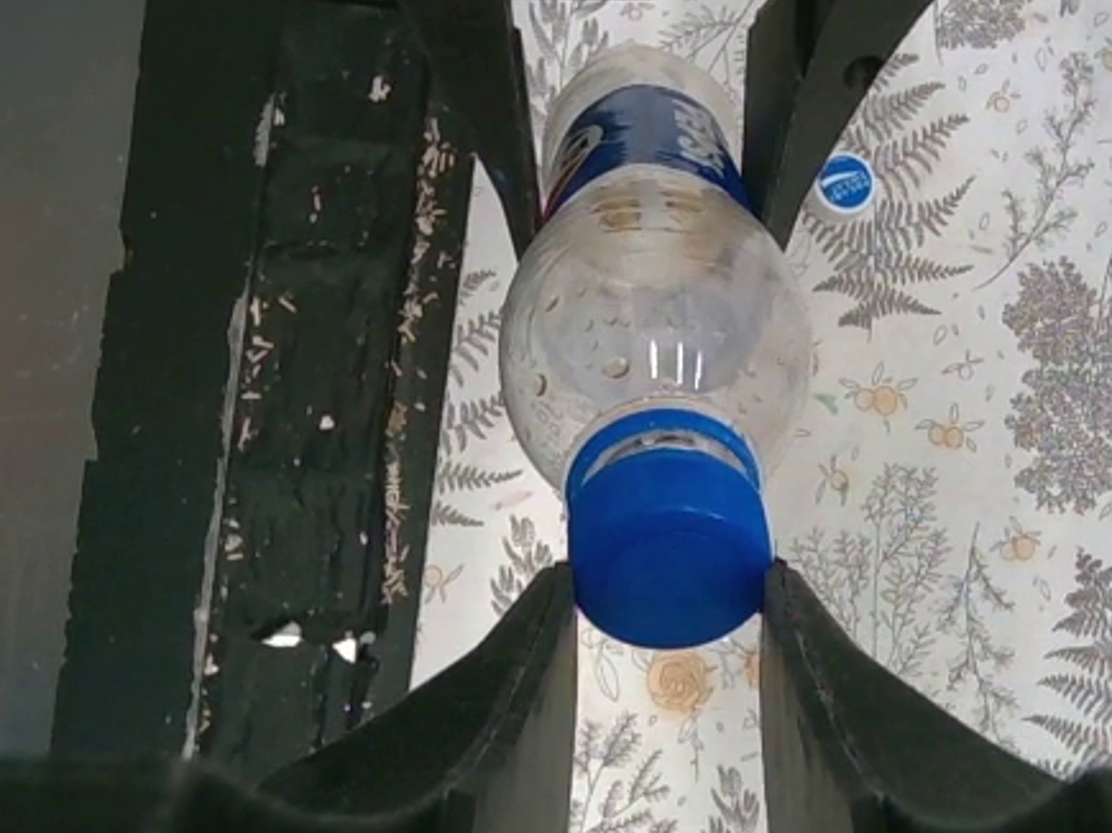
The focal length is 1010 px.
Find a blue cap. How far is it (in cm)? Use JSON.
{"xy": [668, 522], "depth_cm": 13.9}
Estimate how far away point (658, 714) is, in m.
0.44
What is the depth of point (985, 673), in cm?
46.0
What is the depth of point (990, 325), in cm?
47.1
